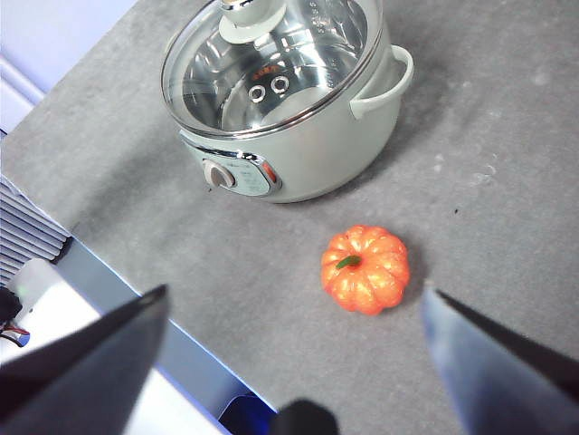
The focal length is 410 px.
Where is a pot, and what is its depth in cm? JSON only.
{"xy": [284, 90], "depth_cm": 53.9}
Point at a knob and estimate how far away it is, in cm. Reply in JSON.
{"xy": [218, 176], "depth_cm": 41.9}
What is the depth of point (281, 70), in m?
0.53
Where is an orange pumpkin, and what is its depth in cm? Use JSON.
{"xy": [365, 260], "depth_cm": 36.2}
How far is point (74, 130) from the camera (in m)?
0.70
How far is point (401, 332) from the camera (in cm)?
37.3
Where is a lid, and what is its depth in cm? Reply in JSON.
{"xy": [251, 67], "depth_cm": 52.5}
